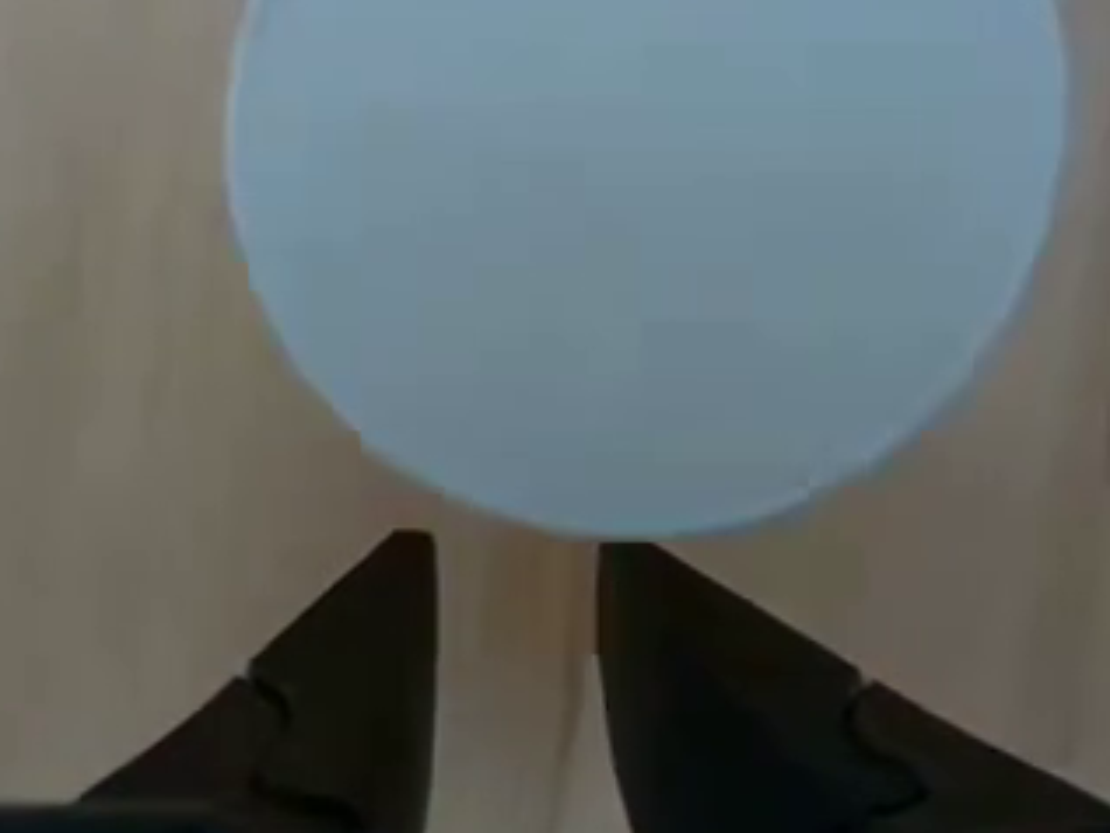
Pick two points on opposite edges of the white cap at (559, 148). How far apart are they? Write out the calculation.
Physical span: about 4.9 cm
Endpoints: (229, 148), (1062, 148)
Span in the image = 1062 - 229 = 833 px
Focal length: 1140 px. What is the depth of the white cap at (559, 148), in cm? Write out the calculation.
Distance = focal length * physical span / span in the image = 1140 * 4.9 / 833 = 6.7 cm
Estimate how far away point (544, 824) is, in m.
0.136
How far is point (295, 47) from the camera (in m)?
0.067
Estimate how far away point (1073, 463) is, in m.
0.130
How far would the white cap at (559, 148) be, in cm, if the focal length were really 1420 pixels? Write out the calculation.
Distance = focal length * physical span / span in the image = 1420 * 4.9 / 833 = 8.4 cm
